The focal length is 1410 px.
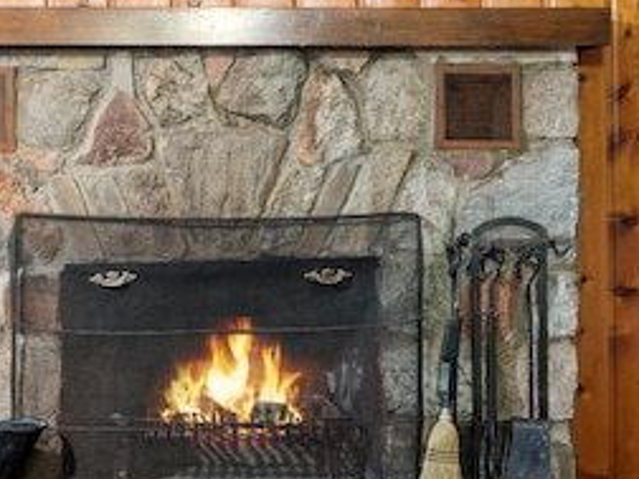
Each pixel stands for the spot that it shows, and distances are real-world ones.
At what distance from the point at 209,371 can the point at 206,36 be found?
84cm

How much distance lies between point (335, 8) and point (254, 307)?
77 cm

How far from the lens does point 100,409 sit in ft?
11.6

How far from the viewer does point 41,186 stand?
3467mm

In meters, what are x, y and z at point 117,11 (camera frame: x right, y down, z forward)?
(-0.49, -0.55, 3.37)

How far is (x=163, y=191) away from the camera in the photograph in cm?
349

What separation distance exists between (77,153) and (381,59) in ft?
2.61

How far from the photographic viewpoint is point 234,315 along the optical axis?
3.53 meters

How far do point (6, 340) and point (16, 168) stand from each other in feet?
1.41

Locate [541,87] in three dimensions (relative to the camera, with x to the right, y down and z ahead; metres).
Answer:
(0.55, -0.38, 3.54)

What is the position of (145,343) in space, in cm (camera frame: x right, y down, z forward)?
(-44, 26, 353)

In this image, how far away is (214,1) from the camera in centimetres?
374

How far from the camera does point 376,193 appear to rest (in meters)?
3.53

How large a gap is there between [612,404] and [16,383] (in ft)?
5.28

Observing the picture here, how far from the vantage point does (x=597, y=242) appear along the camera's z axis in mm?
3876

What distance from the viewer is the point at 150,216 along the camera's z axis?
3.49 metres

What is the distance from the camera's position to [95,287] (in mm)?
3489

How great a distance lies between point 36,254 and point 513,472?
1.29 meters
